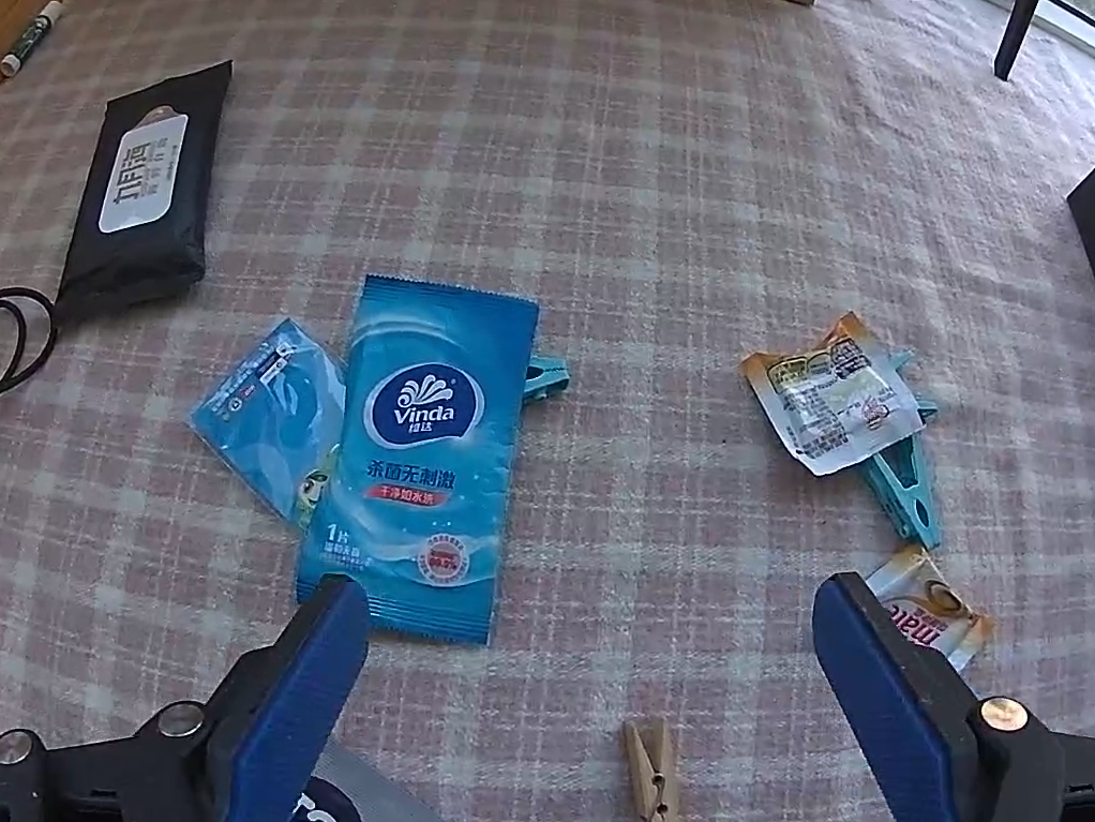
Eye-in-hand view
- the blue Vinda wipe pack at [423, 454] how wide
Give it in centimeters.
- 6.0 centimeters
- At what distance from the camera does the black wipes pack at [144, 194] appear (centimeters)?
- 24.0 centimeters
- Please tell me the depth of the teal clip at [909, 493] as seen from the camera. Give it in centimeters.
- 24.1 centimeters
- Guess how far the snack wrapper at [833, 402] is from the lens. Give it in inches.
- 9.8 inches
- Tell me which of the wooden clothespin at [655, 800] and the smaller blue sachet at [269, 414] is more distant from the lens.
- the smaller blue sachet
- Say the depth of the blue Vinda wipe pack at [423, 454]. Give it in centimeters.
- 21.8 centimeters
